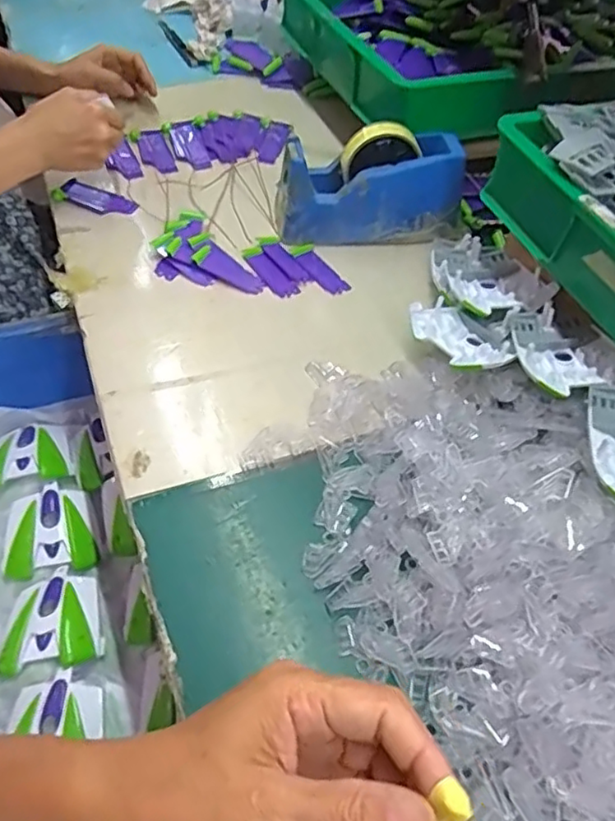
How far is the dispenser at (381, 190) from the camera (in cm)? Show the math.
Opposite edges: (277, 191), (462, 187)
True size ~ 20.0 cm
Apparent size = sqrt((462 - 277)**2 + (191 - 187)**2) = 185 px
Focal length ~ 620 px
Distance from the camera = focal length * true size / apparent size = 620 * 20.0 / 185 = 67.0 cm
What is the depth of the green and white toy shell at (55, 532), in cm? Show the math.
Opposite edges: (3, 550), (99, 550)
True size ~ 10.0 cm
Apparent size = 99 - 3 = 96 px
Distance from the camera = focal length * true size / apparent size = 620 * 10.0 / 96 = 64.6 cm
